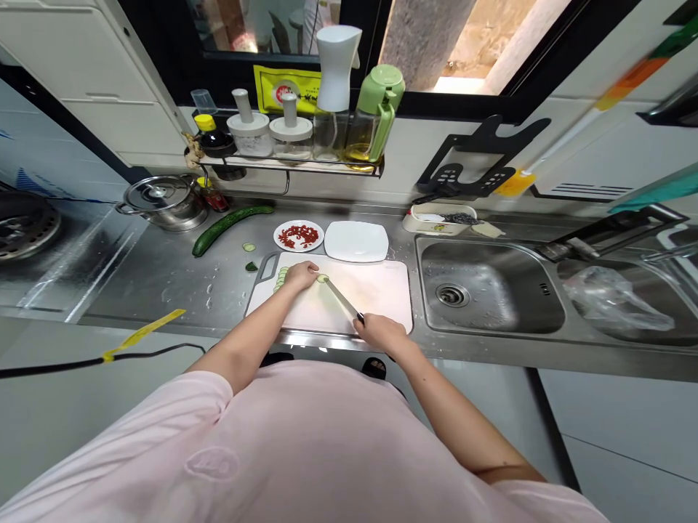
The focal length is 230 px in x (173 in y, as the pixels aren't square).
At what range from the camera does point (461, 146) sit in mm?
508

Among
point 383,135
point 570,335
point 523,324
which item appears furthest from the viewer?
point 523,324

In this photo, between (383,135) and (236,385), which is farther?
(383,135)

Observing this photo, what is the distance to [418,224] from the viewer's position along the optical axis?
69.8 cm

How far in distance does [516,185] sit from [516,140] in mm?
155

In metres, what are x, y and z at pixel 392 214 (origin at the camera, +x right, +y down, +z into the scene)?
(0.130, -0.197, 0.752)

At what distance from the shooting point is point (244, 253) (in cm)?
61.9

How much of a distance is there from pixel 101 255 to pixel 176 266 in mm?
231

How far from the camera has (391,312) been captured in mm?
575

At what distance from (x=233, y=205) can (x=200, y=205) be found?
124 mm

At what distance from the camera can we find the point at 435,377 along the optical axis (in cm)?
37.1

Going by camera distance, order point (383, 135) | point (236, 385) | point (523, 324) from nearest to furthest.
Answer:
point (236, 385), point (383, 135), point (523, 324)

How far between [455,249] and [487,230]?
175 millimetres

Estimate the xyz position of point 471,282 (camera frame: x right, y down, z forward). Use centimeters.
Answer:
(42.7, 9.9, 90.4)

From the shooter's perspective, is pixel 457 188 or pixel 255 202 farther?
pixel 255 202

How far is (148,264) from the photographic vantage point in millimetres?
563

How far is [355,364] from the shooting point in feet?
4.189

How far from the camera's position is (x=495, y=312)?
86.3 centimetres

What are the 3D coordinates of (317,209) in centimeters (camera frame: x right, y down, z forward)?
(-10.5, -22.7, 74.3)

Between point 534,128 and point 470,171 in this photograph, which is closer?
point 534,128

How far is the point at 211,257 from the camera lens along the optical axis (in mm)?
601

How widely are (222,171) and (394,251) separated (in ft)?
1.707

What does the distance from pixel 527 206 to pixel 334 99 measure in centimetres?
67.7
